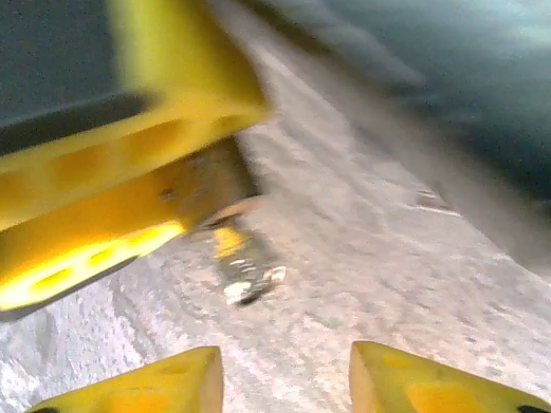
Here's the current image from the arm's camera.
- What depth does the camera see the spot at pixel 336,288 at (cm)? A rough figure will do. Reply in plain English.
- It's about 12 centimeters away.
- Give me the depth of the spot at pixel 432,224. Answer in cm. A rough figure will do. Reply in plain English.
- Maybe 11 centimeters.
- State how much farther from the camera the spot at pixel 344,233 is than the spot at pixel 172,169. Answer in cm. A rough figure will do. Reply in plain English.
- About 3 centimeters.
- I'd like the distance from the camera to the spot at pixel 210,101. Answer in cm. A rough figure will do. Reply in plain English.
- Looks like 7 centimeters.
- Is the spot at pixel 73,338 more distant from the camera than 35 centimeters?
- No.
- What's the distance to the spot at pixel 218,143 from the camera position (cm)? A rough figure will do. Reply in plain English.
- Roughly 8 centimeters.
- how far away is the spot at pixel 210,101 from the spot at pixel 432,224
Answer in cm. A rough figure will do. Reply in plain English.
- The distance is about 7 centimeters.
